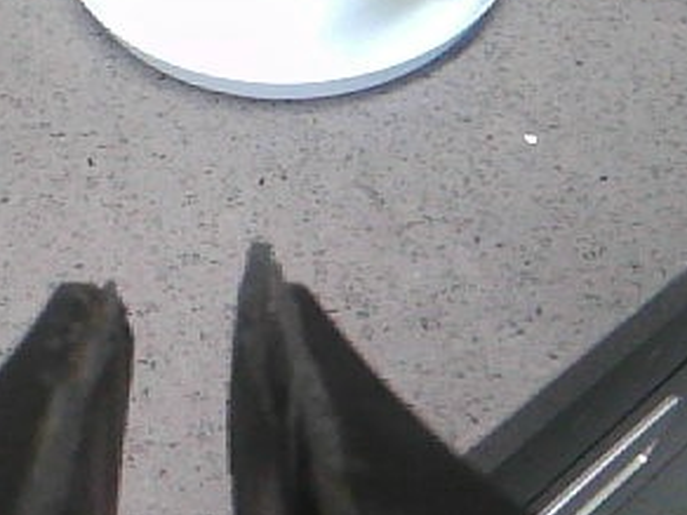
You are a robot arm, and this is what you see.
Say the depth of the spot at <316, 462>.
8.9cm.

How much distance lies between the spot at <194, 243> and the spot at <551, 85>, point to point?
14.4cm.

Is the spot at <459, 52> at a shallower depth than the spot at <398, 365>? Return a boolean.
False

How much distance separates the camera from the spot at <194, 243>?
38.2cm.

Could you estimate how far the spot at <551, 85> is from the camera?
42.6cm.

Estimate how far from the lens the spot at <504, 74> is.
42.8cm.

